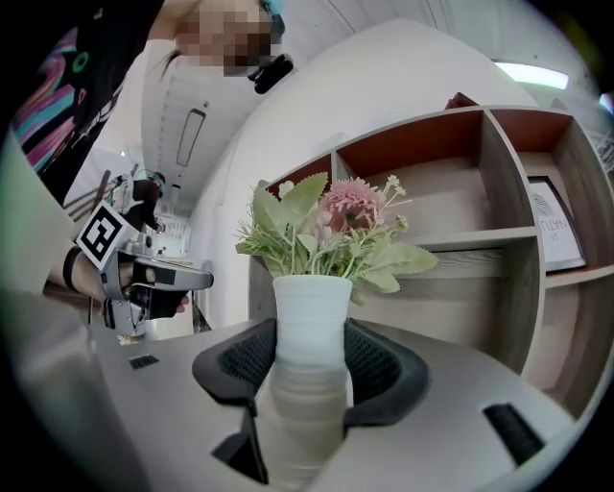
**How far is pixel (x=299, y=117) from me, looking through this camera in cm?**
57.9 centimeters.

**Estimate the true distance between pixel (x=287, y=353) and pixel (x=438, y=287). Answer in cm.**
31.3 centimeters.

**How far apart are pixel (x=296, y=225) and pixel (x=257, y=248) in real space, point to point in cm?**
3.6 centimeters.

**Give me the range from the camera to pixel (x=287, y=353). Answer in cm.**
7.9 centimeters.

